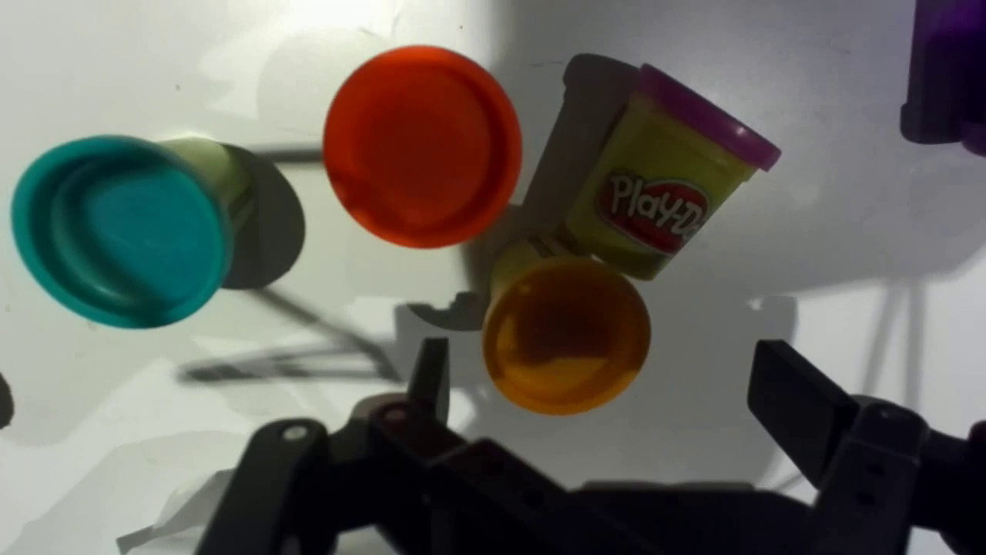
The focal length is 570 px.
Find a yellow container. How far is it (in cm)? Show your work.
Pixel: (566, 326)
Edges: (491, 299), (637, 373)
Apparent size = √((637 - 491)² + (373 - 299)²) = 164 px
Real size ≈ 5.2 cm
Distance from the camera = focal length · real size / apparent size = 570 · 5.2 / 164 = 18.1 cm
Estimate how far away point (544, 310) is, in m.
0.169
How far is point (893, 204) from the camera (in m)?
0.222
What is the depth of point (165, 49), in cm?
17.9
